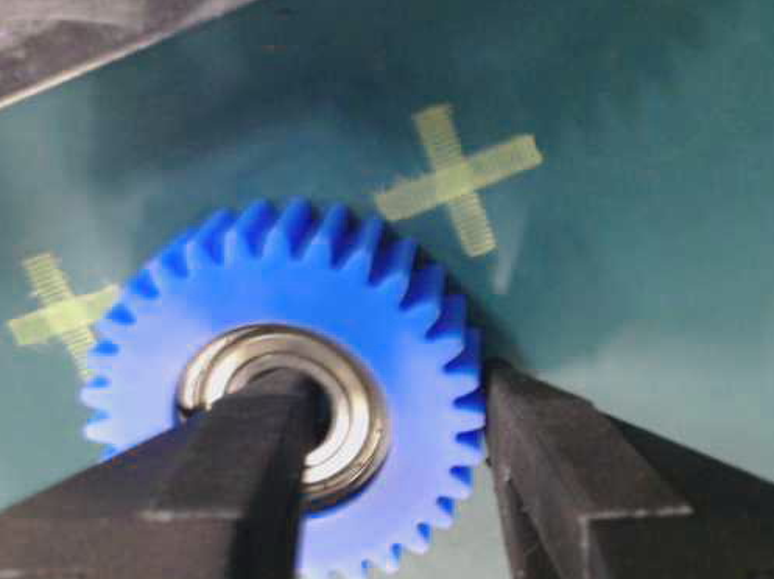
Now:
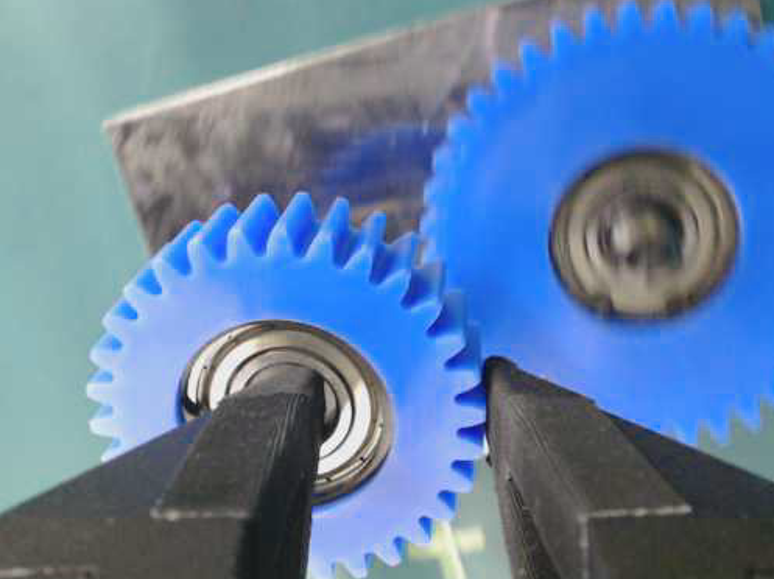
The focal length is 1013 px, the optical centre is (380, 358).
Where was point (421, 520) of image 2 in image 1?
moved
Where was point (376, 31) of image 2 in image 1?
out of view
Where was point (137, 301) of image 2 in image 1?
moved
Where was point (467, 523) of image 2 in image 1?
[84, 278]
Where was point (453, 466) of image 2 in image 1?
moved
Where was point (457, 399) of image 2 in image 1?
moved
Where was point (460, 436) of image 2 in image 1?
moved
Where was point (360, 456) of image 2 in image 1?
moved
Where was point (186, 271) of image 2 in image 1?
moved
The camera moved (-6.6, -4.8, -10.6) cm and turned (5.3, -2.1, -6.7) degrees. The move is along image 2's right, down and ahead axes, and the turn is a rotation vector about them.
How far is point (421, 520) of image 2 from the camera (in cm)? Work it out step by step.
Same point in image 1: it moved, so can't triangulate
Estimated depth: about 17.6 cm
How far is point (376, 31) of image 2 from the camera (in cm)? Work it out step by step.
Same point in image 1: out of view, so can't triangulate
Estimated depth: about 24.3 cm
